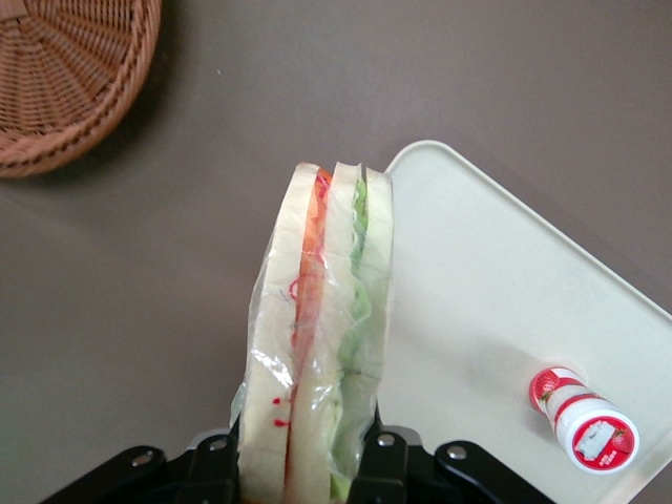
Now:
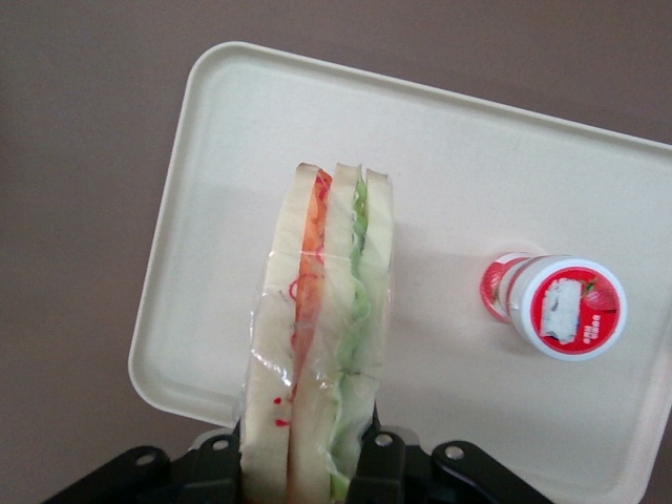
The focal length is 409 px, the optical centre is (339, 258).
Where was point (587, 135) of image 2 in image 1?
[656, 311]
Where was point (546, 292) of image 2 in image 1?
[591, 425]
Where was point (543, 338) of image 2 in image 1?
[575, 451]
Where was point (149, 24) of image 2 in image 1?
[380, 95]
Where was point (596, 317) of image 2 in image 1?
[614, 452]
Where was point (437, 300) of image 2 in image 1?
[498, 378]
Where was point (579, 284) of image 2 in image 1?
[613, 429]
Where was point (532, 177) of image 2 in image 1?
[604, 324]
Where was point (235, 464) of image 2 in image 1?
on the gripper
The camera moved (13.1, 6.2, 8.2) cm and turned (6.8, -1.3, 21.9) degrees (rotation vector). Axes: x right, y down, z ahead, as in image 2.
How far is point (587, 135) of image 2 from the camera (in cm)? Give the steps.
Match in image 1: (656, 311)
Lens distortion: small
Without the rotation = (656, 311) rotated by (-6.8, 1.3, -21.9) degrees = (679, 233)
Shift in y = 233 - 135 = 98 px
Pixels from centre = 233 - 258 = -25 px
Depth = (focal length * move down - pixels from centre * move ahead) / shift = (409 * 6.2 - (-25) * 8.2) / 98 = (2535.8 - (-205)) / 98 = 2740.8 / 98 = 28.0 cm
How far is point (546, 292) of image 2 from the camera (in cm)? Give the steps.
Match in image 1: (591, 425)
Lens distortion: small
Without the rotation = (591, 425) rotated by (-6.8, 1.3, -21.9) degrees = (671, 369)
Shift in x = 671 - 546 = 125 px
Pixels from centre = 671 - 339 = 332 px
Depth = (focal length * move right - pixels from centre * move ahead) / shift = (409 * 13.1 - 332 * 8.2) / 125 = (5357.9 - 2722.4) / 125 = 2635.5 / 125 = 21.1 cm
